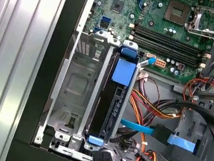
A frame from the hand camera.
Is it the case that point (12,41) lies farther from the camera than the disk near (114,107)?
Yes
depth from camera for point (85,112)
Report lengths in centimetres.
21.1
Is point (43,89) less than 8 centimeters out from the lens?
No
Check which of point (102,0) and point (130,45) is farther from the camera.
point (102,0)
